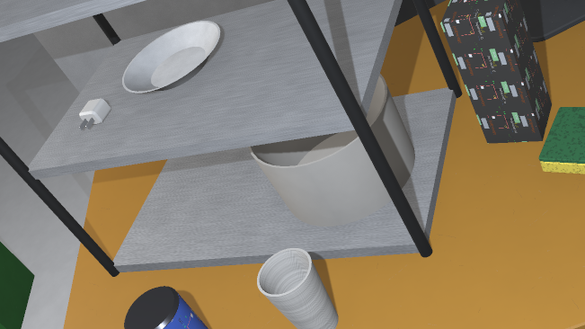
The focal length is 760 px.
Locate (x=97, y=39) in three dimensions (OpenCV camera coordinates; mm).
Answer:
(-373, -240, 1445)

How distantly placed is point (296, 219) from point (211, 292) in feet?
0.495

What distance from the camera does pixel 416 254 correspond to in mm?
919

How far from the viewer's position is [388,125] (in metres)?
0.947

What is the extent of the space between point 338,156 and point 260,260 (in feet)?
0.667

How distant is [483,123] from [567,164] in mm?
127

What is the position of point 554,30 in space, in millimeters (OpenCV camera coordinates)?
(383, -196, 1097)

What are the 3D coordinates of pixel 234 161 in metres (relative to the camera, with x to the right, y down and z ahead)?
(-0.093, -0.005, 1.205)

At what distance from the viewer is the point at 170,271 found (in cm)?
110.4

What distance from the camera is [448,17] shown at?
88.6cm

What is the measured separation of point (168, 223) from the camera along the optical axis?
1162 mm

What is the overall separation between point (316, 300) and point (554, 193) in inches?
12.15

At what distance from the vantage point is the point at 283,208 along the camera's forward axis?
106.6 centimetres

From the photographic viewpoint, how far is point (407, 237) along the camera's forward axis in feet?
3.027

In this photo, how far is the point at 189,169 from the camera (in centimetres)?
124.5

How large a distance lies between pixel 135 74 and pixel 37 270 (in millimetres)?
1644

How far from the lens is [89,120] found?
1019 millimetres

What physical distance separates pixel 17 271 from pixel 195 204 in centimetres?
145.7
